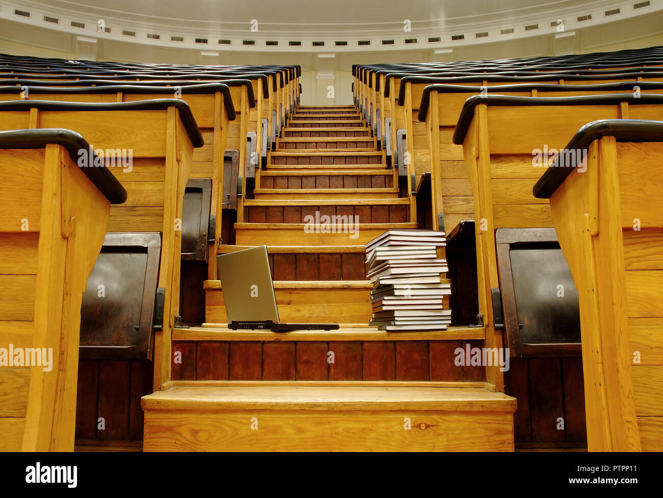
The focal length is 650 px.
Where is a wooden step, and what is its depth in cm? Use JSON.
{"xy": [327, 418], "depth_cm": 174.6}
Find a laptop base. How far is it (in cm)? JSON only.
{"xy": [280, 326], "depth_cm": 207.0}
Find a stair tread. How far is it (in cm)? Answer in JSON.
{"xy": [327, 398], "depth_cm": 178.5}
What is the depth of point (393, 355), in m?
2.047
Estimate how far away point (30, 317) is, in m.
1.520
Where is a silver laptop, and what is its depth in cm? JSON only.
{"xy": [254, 293], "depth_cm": 209.5}
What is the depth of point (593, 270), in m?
1.499
